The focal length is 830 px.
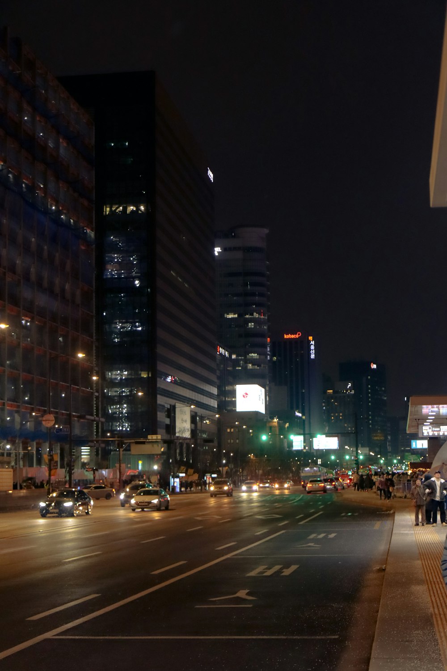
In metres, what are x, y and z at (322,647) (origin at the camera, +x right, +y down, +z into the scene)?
(1.12, 3.55, 9.46)

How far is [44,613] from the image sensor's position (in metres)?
12.2

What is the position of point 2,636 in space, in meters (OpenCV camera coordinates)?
(-2.76, 3.75, 10.37)

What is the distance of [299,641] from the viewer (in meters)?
9.82

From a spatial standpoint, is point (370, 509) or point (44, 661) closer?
point (44, 661)

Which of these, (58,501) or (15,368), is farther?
(15,368)

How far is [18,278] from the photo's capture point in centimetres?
7856

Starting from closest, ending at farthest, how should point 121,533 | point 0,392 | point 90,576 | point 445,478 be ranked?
1. point 90,576
2. point 445,478
3. point 121,533
4. point 0,392

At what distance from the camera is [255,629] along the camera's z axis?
10609mm

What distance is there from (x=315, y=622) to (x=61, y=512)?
116 feet

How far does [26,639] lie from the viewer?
10.2 metres

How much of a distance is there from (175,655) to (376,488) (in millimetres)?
69468

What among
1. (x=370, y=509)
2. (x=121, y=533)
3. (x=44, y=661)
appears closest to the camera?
(x=44, y=661)

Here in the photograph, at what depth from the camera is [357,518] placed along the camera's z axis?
118 ft

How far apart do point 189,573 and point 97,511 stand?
34598mm

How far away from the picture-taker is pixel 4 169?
76.1m

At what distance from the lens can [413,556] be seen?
1736cm

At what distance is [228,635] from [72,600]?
400 cm

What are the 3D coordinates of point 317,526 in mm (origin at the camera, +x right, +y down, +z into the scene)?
(3489, 7085, 30812)

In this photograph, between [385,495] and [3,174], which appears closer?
[385,495]

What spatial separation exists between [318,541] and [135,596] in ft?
37.4

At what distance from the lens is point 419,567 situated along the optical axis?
15.3m

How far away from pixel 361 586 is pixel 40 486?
56.1m
